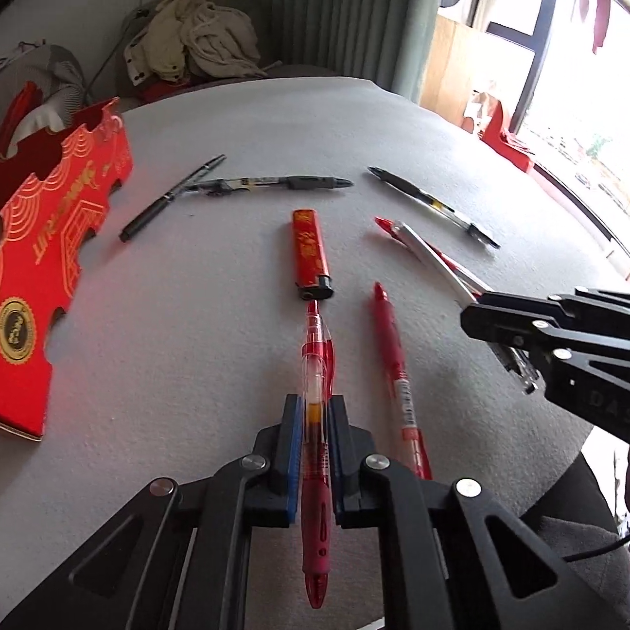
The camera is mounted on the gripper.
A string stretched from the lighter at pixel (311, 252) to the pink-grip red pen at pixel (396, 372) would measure 3in.
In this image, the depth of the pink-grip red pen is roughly 6in.
